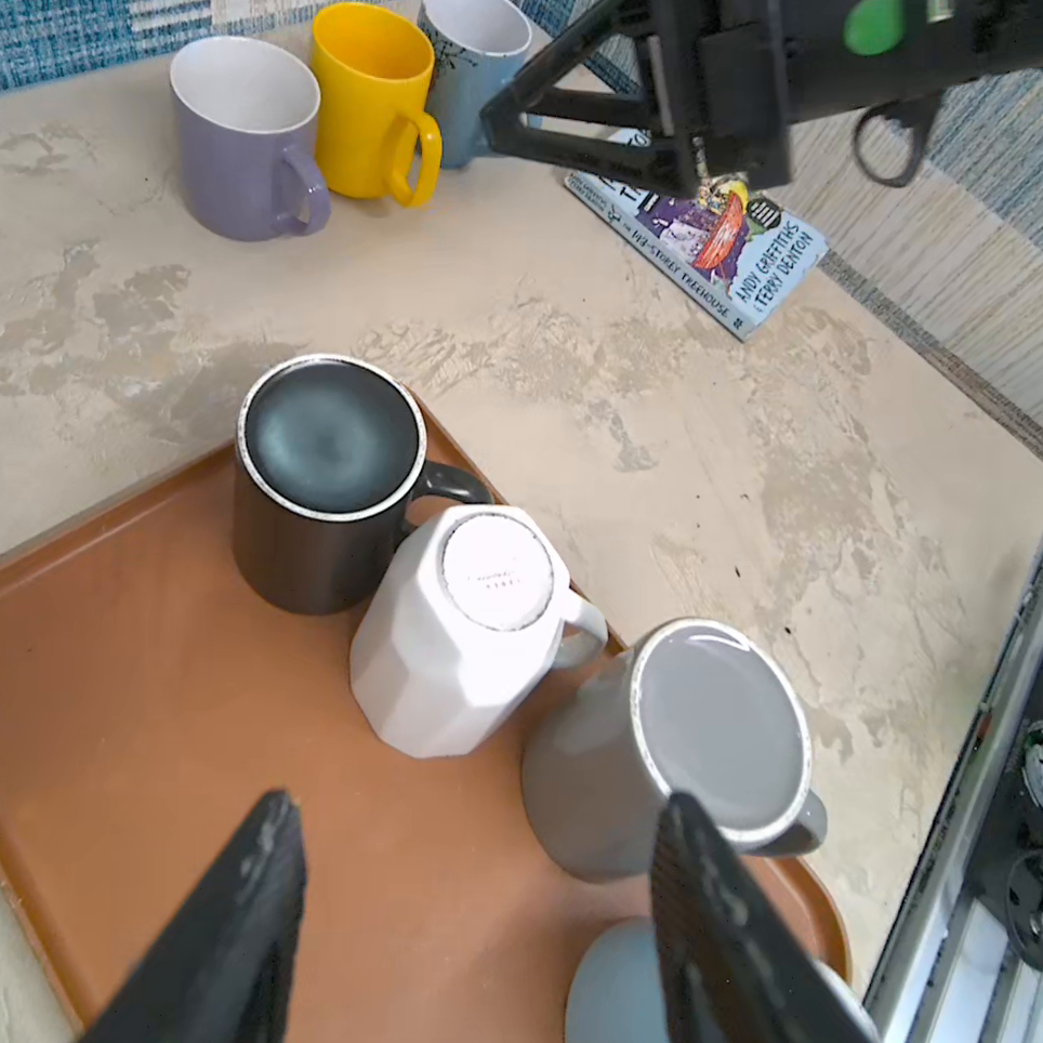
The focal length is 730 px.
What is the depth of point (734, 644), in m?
0.288
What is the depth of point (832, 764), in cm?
40.7
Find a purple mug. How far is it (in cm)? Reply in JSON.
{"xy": [255, 194], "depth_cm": 45.2}
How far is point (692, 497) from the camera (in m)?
0.480
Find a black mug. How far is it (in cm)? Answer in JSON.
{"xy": [334, 470], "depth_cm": 30.3}
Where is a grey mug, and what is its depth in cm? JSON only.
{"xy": [688, 717], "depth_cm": 26.9}
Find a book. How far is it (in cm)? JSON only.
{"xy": [731, 248], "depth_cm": 59.6}
